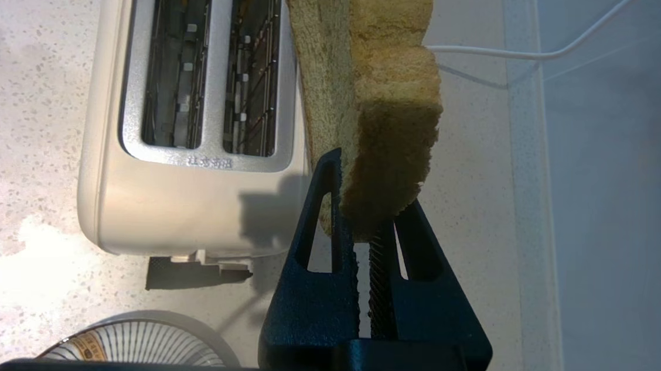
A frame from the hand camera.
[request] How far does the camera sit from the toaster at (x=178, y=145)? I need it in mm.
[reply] The toaster at (x=178, y=145) lies at roughly 186 mm from the camera.
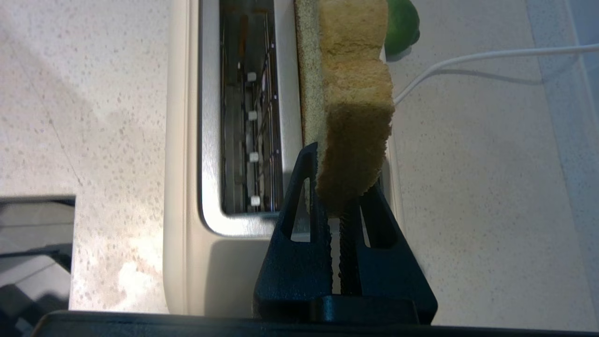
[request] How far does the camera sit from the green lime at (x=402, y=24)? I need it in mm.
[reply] The green lime at (x=402, y=24) lies at roughly 358 mm from the camera.
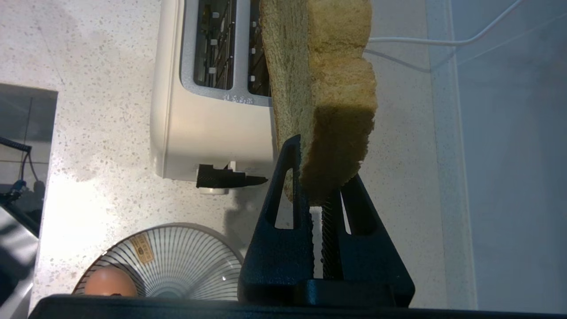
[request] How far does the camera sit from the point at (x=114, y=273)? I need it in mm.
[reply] The point at (x=114, y=273) lies at roughly 271 mm from the camera.
